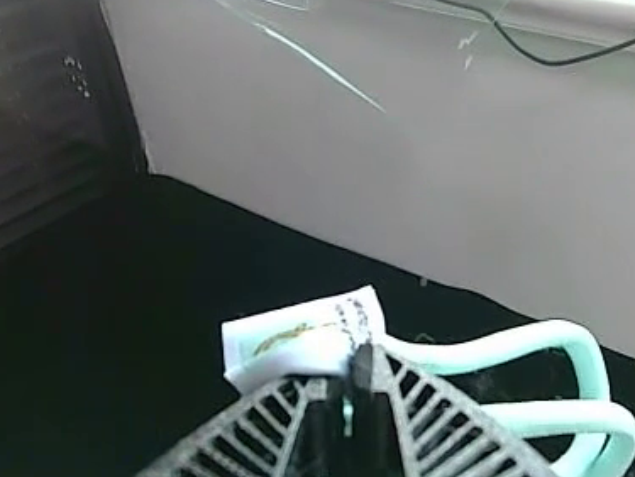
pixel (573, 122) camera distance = 45 cm
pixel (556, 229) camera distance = 51 cm
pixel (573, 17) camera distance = 38 cm
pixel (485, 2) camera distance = 41 cm
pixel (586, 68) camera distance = 42 cm
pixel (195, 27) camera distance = 59 cm
